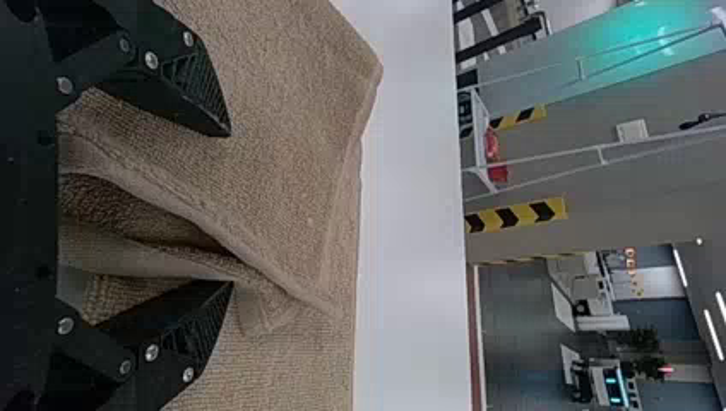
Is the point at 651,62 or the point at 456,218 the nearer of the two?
the point at 456,218

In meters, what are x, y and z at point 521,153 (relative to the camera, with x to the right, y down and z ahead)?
(0.896, -0.298, 2.176)

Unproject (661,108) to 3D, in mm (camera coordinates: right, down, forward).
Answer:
(1456, -473, 1829)

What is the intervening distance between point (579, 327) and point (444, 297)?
28.841ft

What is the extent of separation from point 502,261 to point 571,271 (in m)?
4.299

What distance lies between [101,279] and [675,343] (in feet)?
48.697

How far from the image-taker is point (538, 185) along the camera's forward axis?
201.4 centimetres

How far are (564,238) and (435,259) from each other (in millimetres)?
2146

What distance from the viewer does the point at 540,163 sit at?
207.4cm

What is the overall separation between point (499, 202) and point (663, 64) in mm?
1086

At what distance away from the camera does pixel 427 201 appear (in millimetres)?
447

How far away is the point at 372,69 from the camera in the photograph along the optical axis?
31.4 centimetres

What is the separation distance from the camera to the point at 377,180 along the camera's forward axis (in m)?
0.363

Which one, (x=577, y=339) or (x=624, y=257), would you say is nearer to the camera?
(x=577, y=339)

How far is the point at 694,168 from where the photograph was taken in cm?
166.1

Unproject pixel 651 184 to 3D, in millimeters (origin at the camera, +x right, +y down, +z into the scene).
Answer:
(1335, -94, 1738)

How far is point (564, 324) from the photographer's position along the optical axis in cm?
634.4

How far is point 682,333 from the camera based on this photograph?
10900mm

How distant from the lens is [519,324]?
387.7 cm

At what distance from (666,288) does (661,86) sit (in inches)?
484.52

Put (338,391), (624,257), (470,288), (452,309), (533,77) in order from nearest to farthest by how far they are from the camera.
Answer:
(338,391)
(452,309)
(533,77)
(470,288)
(624,257)

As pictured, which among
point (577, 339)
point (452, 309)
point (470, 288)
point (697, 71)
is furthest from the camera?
point (577, 339)
